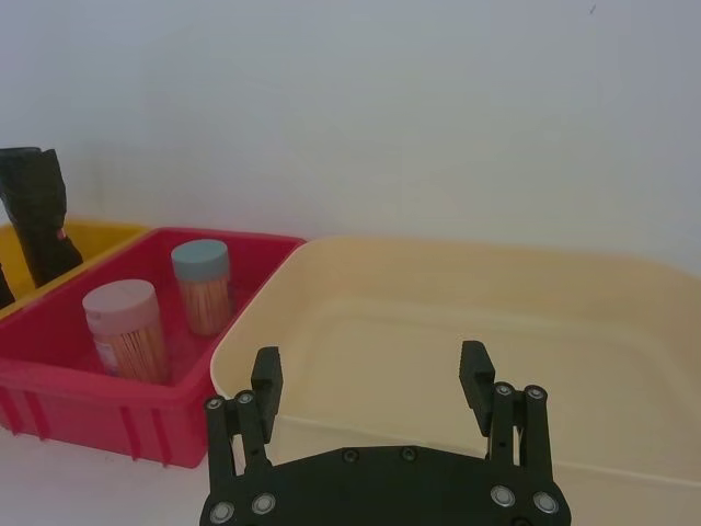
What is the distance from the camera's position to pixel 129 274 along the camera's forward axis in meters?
0.435

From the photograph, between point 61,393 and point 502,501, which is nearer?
point 502,501

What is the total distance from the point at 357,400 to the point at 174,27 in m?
0.382

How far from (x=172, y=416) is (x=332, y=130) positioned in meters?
0.287

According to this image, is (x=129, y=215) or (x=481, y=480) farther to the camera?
(x=129, y=215)

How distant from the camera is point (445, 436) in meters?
0.311

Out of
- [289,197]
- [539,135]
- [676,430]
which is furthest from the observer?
[289,197]

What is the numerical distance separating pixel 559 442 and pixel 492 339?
0.120m

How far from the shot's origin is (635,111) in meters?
0.361

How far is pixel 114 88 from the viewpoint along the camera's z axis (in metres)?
0.448

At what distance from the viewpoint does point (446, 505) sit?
3.86 inches

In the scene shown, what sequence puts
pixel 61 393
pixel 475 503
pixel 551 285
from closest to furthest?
pixel 475 503 → pixel 61 393 → pixel 551 285

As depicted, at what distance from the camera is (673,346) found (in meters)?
0.379

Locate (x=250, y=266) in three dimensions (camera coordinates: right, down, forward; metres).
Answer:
(-0.110, 0.005, 0.474)

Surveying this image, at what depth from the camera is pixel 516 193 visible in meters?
0.408

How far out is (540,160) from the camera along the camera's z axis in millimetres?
392

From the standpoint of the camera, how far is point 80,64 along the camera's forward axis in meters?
0.444

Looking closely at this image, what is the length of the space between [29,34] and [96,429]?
0.415m

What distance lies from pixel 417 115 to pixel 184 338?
0.303 metres

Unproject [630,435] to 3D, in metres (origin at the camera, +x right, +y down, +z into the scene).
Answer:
(0.203, 0.126, 0.310)

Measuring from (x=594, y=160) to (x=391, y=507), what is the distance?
38.2cm

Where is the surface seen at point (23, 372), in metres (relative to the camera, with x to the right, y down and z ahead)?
(-0.203, 0.068, 0.265)

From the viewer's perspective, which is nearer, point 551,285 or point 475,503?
point 475,503
